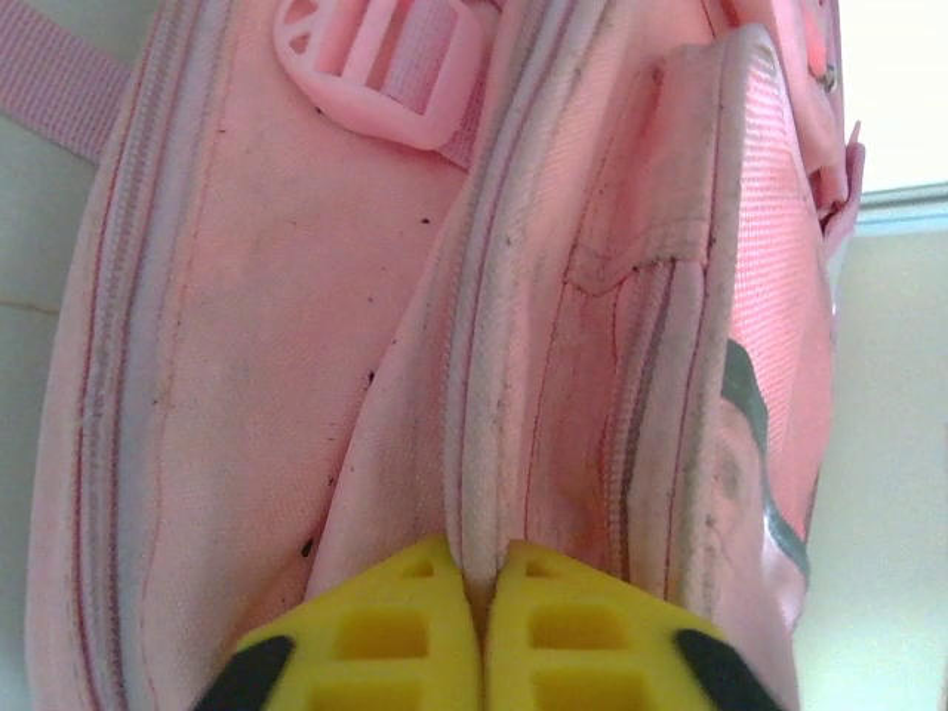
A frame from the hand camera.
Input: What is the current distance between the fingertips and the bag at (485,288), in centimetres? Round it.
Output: 5
